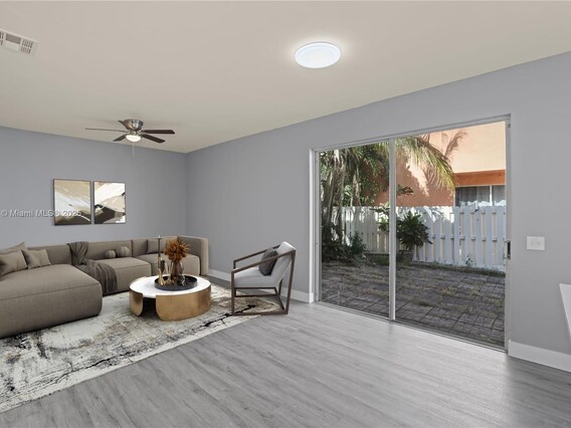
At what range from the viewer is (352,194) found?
427cm

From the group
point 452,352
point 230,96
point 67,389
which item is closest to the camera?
point 67,389

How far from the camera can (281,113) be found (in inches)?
165

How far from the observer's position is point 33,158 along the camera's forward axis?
494cm

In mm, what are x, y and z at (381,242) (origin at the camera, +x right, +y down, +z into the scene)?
(1192, 356, 3915)

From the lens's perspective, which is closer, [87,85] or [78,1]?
[78,1]

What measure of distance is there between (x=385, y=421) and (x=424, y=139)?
9.39 feet

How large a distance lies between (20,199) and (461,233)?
6.31 m

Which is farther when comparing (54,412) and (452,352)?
(452,352)

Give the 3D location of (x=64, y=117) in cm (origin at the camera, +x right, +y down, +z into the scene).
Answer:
(-305, -134, 418)

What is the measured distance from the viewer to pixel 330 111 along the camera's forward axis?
4125 millimetres

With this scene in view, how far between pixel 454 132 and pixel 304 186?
2.00 meters

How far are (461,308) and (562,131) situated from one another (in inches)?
75.7

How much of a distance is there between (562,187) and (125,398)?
12.5 feet

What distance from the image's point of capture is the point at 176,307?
142 inches

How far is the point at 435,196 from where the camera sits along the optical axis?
359 cm

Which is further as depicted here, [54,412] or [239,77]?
[239,77]

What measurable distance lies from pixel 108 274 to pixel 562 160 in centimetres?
552

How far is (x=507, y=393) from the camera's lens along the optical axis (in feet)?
7.63

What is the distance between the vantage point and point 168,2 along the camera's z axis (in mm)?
1919

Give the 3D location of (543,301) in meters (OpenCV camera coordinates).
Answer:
(2.23, 0.76, 2.77)

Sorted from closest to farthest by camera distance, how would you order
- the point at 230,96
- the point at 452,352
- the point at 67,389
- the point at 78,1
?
the point at 78,1 → the point at 67,389 → the point at 452,352 → the point at 230,96

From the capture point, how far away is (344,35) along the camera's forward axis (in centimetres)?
233
